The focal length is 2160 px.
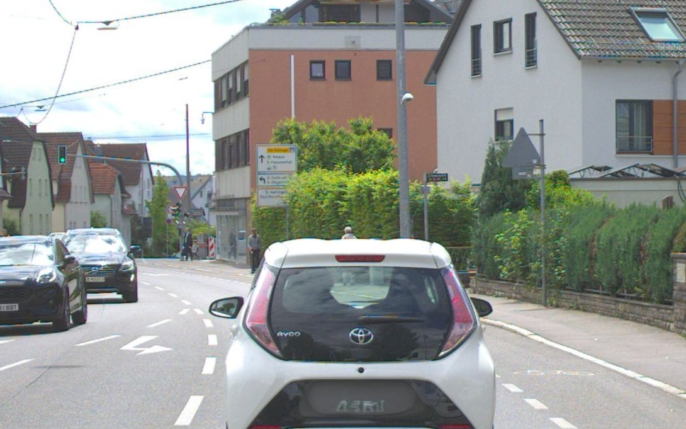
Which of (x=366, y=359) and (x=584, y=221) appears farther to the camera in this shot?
(x=584, y=221)

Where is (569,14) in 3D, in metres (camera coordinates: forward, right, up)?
(65.92, 6.92, 6.09)

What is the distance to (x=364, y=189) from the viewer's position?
68582 millimetres

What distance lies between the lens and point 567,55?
66.3 metres

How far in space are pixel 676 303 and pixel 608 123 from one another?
32.3m

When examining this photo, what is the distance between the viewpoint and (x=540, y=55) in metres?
68.3

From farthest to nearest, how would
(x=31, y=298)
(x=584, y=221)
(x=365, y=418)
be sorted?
(x=584, y=221), (x=31, y=298), (x=365, y=418)

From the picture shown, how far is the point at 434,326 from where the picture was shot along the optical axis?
1213 centimetres

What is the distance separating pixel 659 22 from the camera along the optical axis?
6610 centimetres

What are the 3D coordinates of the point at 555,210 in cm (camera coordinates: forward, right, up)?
(4529, 447, 10)

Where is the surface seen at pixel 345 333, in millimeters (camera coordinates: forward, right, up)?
(12105, 14, -662)

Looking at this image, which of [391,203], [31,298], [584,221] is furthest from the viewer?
[391,203]

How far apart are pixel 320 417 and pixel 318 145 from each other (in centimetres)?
6678

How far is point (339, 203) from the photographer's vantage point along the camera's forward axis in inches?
2826

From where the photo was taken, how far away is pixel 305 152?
79.0m

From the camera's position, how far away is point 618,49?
6420 cm

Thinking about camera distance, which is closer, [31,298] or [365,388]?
[365,388]

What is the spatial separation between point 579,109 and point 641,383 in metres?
44.2

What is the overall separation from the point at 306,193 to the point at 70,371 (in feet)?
184

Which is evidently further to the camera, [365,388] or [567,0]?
[567,0]

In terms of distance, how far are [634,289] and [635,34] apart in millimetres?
30766

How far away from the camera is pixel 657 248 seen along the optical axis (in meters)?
33.4

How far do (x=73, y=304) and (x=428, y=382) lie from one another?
22.1 m
